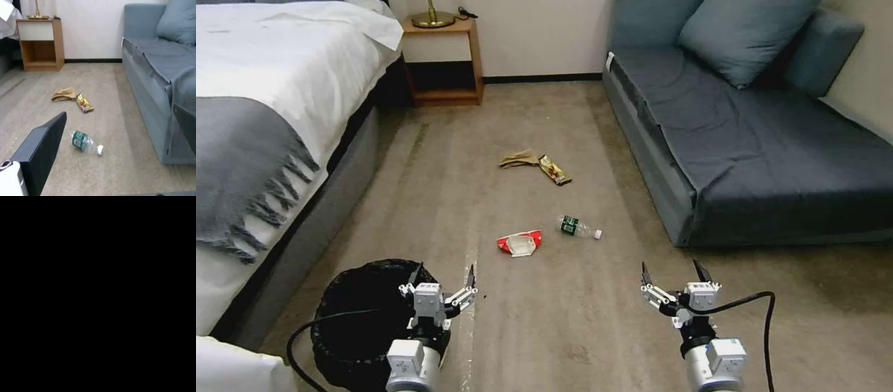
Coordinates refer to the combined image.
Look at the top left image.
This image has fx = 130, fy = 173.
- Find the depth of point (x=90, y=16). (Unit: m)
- It's about 1.769 metres away.
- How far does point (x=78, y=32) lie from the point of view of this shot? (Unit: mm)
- Approximately 1838 millimetres.
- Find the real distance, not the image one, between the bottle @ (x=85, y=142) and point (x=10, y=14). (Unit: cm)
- Close to 119.8 centimetres.
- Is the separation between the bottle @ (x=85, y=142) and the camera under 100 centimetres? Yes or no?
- Yes
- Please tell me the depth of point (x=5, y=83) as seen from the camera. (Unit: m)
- Roughly 1.400 metres.
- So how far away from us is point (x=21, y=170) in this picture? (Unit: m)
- It's roughly 0.070 metres from the lens.
